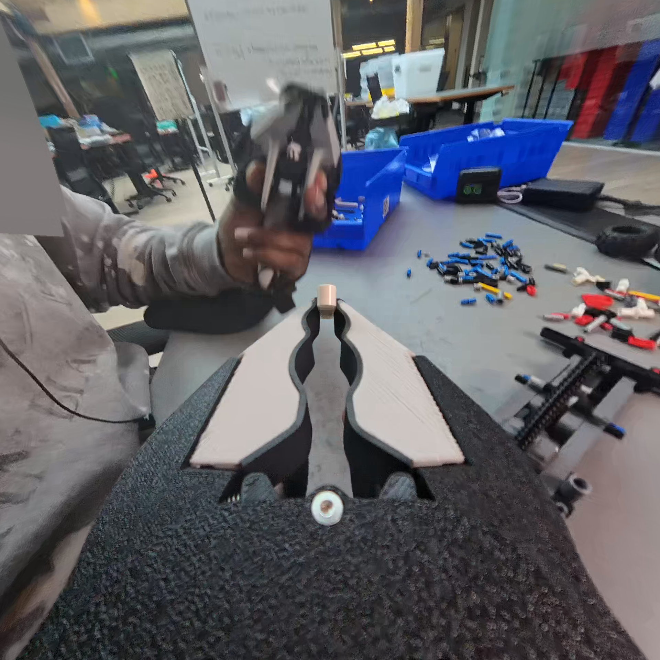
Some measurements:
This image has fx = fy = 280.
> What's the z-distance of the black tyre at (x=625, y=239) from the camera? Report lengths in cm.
Looks like 33.4 centimetres.
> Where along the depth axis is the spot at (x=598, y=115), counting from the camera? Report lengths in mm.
Somewhere near 3609 millimetres.
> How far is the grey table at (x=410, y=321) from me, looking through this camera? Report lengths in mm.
Looks like 309 millimetres.
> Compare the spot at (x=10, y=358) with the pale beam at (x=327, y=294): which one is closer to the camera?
the pale beam at (x=327, y=294)
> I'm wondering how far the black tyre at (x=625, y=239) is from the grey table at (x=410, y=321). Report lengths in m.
About 0.285 metres, straight-line.
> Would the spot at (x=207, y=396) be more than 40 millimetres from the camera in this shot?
yep
